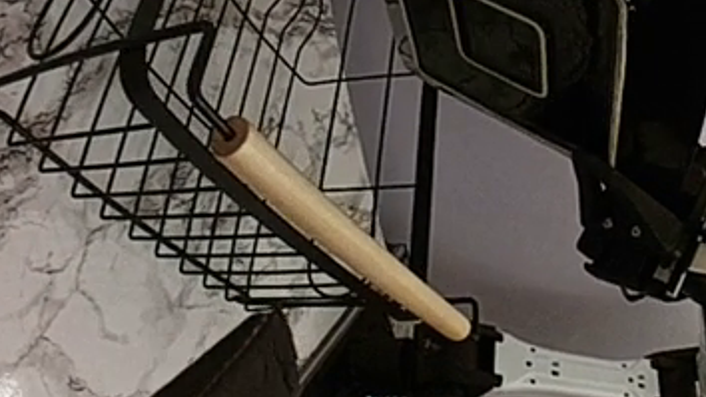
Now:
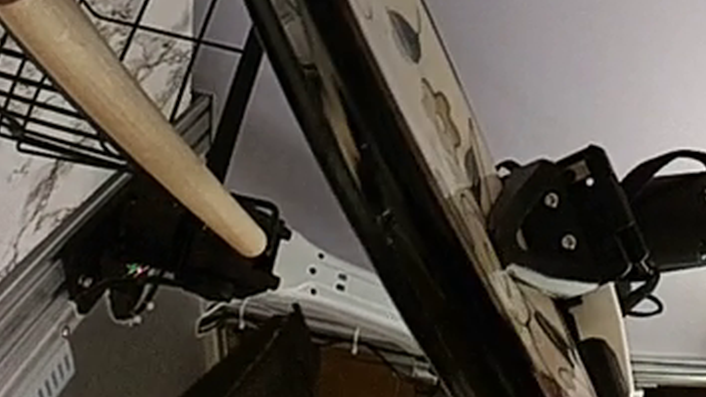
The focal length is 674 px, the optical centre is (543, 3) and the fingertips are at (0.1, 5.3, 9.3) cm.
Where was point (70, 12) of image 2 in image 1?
[272, 153]
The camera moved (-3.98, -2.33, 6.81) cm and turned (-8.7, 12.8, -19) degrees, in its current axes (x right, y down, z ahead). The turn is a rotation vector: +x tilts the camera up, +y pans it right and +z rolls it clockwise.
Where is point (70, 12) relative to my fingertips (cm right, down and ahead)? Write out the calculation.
Same point in image 1: (272, 153)
Lens distortion: large, but it has little effect on this depth
Without the rotation = (272, 153) rotated by (8.7, -12.8, 19) degrees = (61, -71)
Parallax in y = -71 - 12 = -83 px
Pixels from centre = -71 - 3 = -74 px
Depth = (focal length * move down - pixels from centre * move ahead) / parallax = (674 * (-2.33) - (-74) * 6.81) / (-83) = (-1570.42 - (-503.94)) / (-83) = -1066.48 / (-83) = 12.8 cm
Right of the camera: about -10.8 cm
Down from the camera: about 0.2 cm
Offset = (right, down, depth) - fingertips = (-10.8, 0.2, 12.8) - (0.1, 5.3, 9.3) = (-10.9, -5.1, 3.5) cm
Would closing now pinch that exact spot? no
